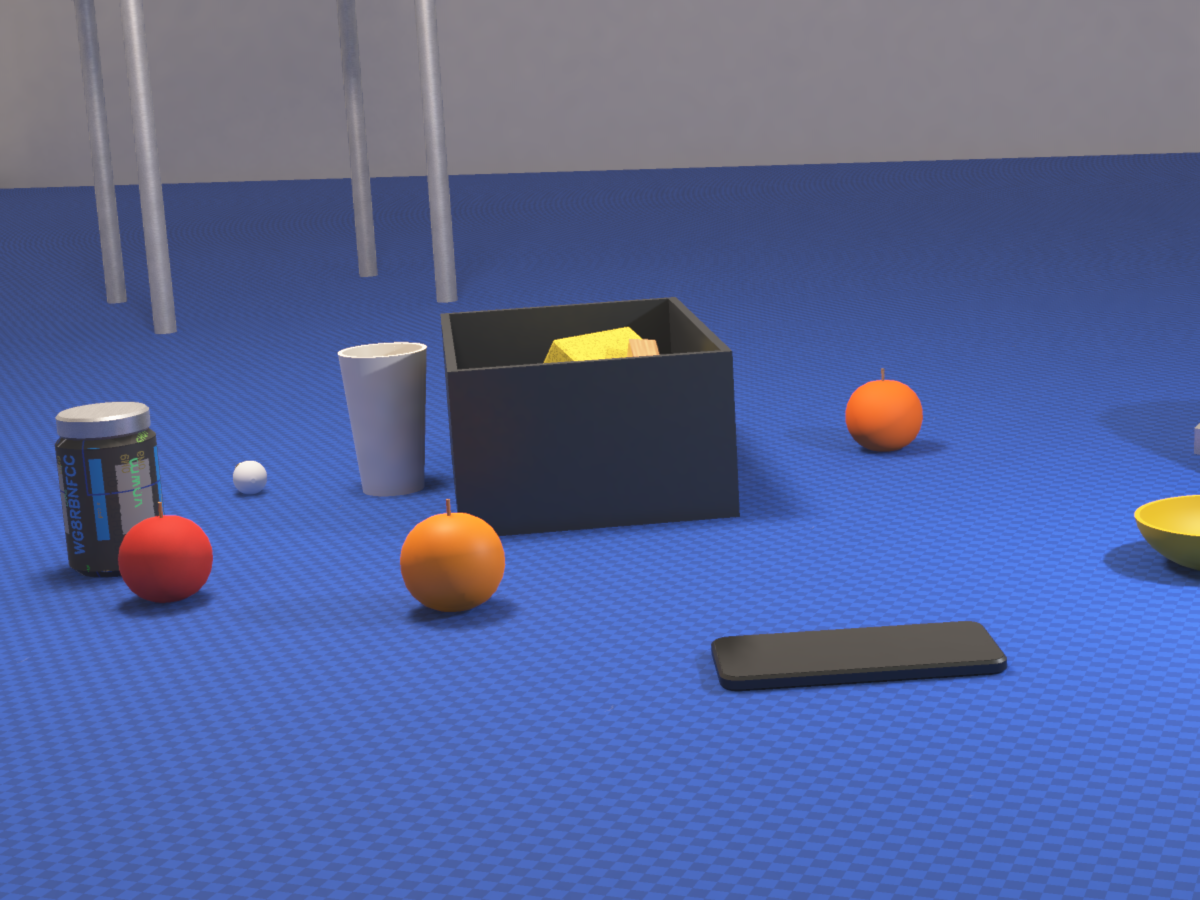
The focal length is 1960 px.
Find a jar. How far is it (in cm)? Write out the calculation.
Position in the image: (105, 480)
Edge pixels: (61, 495), (160, 484)
Apparent size = sqrt((160 - 61)^2 + (495 - 484)^2) = 100 px
True size: about 6.6 cm
Distance from the camera = focal length * true size / apparent size = 1960 * 6.6 / 100 = 129.4 cm
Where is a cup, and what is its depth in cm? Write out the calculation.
Position in the image: (387, 414)
Edge pixels: (350, 419), (425, 419)
Apparent size = 425 - 350 = 75 px
True size: about 5.8 cm
Distance from the camera = focal length * true size / apparent size = 1960 * 5.8 / 75 = 151.6 cm
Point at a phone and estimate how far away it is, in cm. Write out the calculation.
Position in the image: (856, 656)
Edge pixels: (715, 665), (998, 646)
Apparent size = sqrt((998 - 715)^2 + (665 - 646)^2) = 284 px
True size: about 15.3 cm
Distance from the camera = focal length * true size / apparent size = 1960 * 15.3 / 284 = 105.6 cm
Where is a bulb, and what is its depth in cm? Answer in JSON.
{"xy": [249, 477], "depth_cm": 154.7}
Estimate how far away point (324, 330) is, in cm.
244.3
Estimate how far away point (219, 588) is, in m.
1.293
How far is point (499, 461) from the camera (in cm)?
137.4
